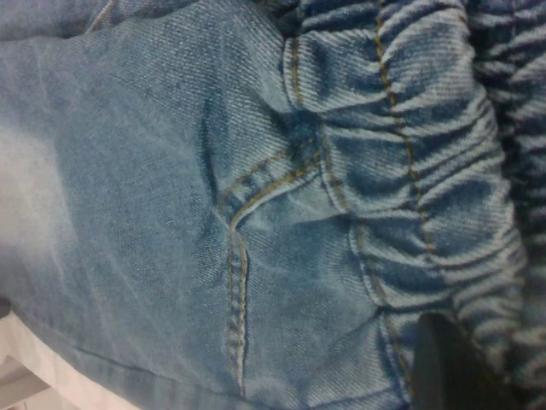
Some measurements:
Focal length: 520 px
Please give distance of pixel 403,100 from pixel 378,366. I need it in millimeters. 67 mm
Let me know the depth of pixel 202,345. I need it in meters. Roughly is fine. 0.20 m
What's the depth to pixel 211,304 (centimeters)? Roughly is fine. 20 cm
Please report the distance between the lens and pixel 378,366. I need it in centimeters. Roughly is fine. 13 cm
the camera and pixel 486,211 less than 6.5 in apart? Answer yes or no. yes
